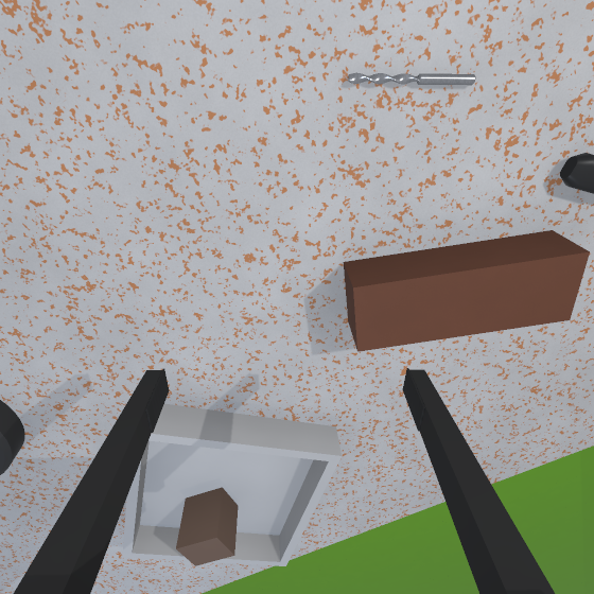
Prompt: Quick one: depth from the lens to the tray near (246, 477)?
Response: About 321 millimeters.

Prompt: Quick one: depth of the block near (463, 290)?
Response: About 204 millimeters.

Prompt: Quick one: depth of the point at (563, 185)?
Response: About 209 millimeters.

